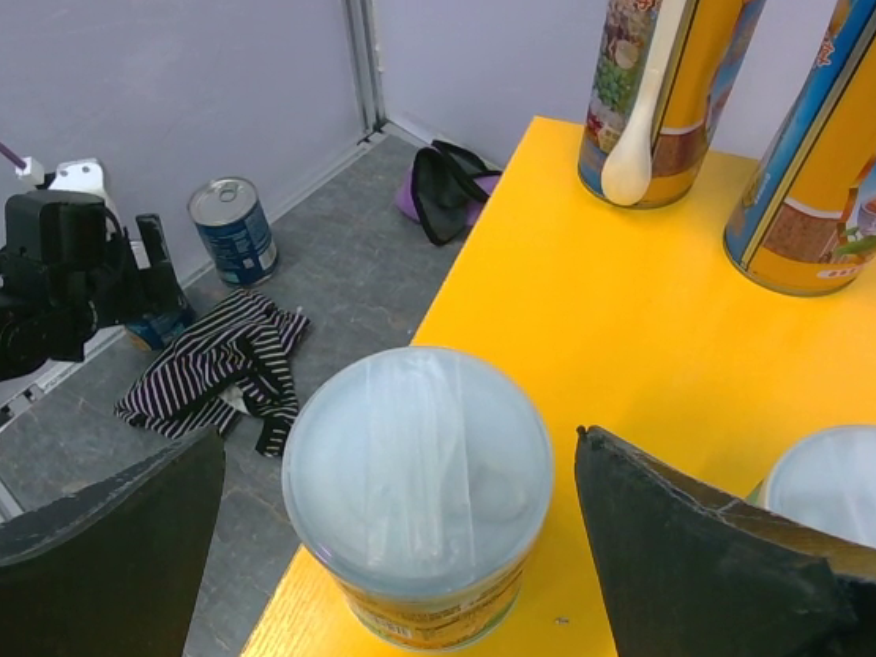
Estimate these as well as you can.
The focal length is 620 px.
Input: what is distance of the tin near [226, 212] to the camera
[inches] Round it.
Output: The camera is 28in from the tin near [226, 212].
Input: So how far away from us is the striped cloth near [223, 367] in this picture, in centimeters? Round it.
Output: About 68cm.
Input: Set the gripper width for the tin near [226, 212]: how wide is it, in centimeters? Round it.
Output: roughly 8cm
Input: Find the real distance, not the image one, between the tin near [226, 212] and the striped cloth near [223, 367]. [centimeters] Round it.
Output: Close to 19cm.
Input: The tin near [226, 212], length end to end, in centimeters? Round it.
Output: That's around 13cm.
